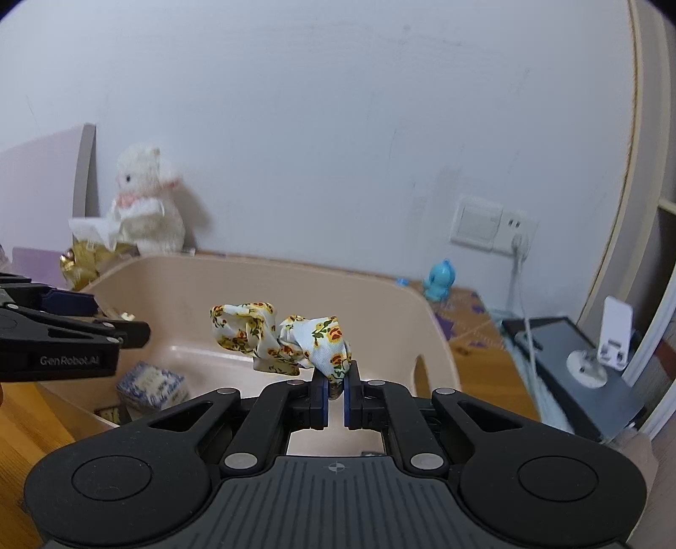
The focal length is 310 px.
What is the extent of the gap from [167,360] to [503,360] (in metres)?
0.433

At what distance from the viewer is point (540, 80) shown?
14.98 inches

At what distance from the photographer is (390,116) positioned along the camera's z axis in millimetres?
461

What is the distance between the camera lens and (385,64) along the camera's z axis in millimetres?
415

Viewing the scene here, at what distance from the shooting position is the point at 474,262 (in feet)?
1.863

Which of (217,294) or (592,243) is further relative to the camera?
(592,243)

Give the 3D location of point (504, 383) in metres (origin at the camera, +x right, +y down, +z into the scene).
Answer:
(0.218, 0.110, 0.352)

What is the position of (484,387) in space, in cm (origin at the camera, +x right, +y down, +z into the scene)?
(18.4, 11.0, 34.5)

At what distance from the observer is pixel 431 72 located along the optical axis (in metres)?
0.412

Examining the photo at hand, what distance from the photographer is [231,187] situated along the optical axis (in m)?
0.543

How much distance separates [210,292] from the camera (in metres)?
0.309

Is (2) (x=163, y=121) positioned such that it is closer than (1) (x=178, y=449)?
No

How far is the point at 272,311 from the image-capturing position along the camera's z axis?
12.6 centimetres

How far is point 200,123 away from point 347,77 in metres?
0.276

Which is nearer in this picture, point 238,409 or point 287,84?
point 238,409

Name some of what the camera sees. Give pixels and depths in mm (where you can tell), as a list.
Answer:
- basin (295, 270): 294 mm
- blue toy (442, 278): 501 mm
- cable (525, 310)
- floral fabric scrunchie (270, 333): 123 mm

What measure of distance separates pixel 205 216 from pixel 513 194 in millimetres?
588

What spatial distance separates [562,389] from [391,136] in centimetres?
50.5
